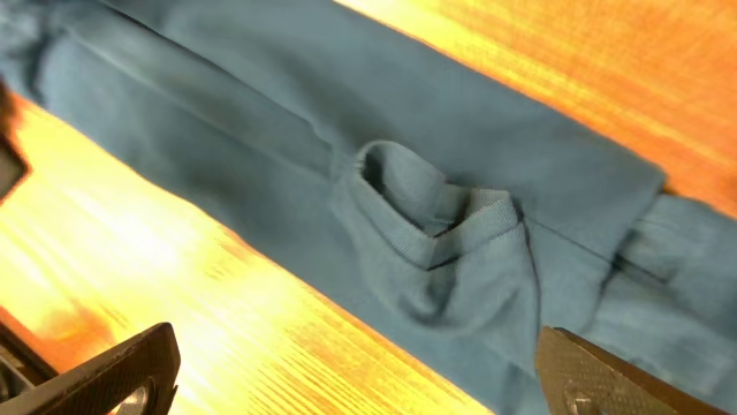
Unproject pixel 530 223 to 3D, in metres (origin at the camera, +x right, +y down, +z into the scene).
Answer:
(0.093, 0.009, 0.209)

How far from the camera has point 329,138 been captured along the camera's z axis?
0.905ft

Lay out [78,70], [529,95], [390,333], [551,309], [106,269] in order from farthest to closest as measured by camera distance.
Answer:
[106,269]
[78,70]
[390,333]
[529,95]
[551,309]

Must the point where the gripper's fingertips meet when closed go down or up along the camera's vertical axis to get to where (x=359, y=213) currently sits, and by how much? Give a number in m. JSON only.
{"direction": "up", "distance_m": 0.030}

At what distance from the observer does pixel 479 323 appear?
215 millimetres

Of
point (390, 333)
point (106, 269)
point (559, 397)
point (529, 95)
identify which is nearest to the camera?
point (559, 397)

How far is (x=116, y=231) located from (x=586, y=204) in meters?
0.406

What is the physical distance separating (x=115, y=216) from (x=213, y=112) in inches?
6.50

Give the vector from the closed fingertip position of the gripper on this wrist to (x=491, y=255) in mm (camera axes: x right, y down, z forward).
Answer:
(71, -8, 114)

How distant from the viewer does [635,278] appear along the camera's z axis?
0.210 meters

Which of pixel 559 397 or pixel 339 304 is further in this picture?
pixel 339 304

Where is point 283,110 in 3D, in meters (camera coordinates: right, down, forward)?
(-0.061, -0.073, 0.281)

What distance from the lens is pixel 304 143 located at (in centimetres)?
27.8

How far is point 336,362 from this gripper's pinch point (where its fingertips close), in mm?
238

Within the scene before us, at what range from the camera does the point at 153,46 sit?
32.6cm

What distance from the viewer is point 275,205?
297mm

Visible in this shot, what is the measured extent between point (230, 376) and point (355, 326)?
140 millimetres

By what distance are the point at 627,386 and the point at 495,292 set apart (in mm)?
149

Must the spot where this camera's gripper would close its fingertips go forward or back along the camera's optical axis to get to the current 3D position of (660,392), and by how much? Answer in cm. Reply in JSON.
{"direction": "back", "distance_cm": 3.3}

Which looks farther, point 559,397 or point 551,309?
point 551,309

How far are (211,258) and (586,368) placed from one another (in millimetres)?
323

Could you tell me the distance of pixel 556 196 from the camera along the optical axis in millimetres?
209

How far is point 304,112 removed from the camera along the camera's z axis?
281 millimetres

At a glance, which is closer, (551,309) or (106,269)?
(551,309)

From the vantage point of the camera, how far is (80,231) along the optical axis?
386 mm

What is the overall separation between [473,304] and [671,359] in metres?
0.099

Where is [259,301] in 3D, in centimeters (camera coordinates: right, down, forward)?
(-9.3, 8.4, 32.9)
